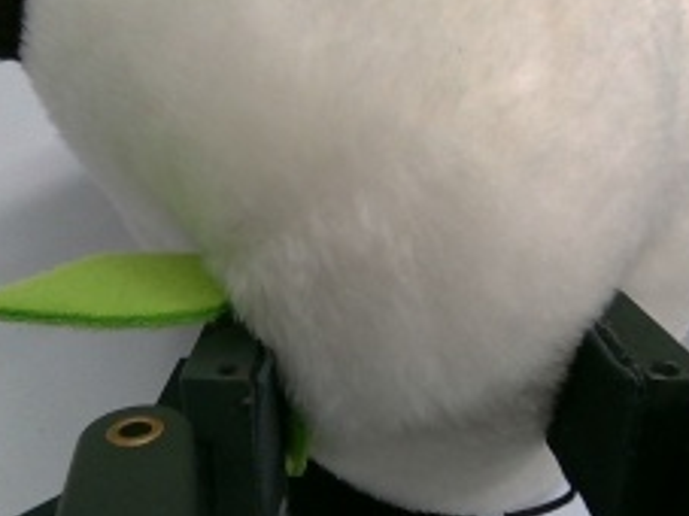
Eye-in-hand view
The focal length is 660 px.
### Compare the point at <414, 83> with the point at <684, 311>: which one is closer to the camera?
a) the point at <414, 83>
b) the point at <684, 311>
a)

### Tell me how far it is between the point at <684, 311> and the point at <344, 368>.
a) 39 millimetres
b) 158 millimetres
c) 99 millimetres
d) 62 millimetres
d)

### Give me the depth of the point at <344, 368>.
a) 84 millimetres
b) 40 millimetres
a)

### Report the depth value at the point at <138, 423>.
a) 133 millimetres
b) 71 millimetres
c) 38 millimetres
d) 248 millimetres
b)

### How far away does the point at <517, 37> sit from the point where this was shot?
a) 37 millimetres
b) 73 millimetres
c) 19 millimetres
b)

